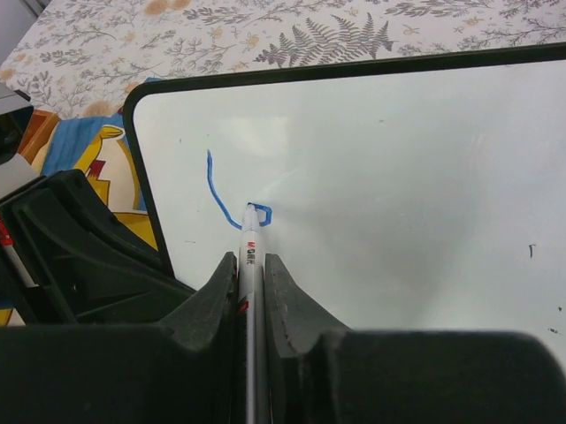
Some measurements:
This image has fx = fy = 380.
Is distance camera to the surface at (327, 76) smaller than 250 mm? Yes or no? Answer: Yes.
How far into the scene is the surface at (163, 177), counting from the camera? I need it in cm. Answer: I'd estimate 20.0 cm.
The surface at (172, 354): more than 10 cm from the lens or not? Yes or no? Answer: No.
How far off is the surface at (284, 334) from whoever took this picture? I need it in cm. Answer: Approximately 7.4 cm.
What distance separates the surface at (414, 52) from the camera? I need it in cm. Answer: Estimated at 41.3 cm.
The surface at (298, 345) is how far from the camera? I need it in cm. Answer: It's about 6.5 cm away.
